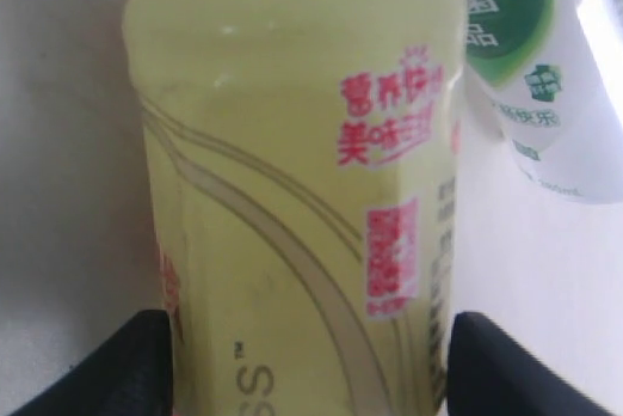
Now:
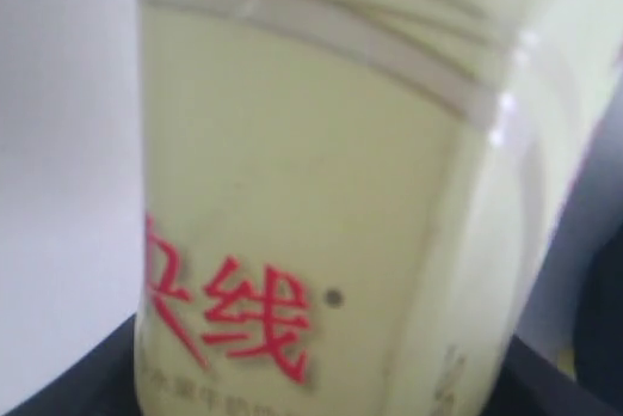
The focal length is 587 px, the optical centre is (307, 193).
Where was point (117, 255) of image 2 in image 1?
out of view
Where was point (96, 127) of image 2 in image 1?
out of view
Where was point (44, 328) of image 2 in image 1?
out of view
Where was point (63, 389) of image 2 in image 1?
on the gripper
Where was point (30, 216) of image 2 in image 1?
out of view
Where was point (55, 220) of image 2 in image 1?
out of view
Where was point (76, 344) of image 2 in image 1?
out of view
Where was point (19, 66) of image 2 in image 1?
out of view
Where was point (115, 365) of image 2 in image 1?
on the gripper
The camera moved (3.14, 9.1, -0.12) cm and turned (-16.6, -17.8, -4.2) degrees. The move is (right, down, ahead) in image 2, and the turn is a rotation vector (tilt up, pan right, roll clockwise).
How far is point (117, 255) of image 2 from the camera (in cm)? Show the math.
In image 1: out of view, so can't triangulate
Depth by eye ≈ 20.7 cm
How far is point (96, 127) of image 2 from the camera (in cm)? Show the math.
In image 1: out of view, so can't triangulate
Depth by eye ≈ 18.2 cm
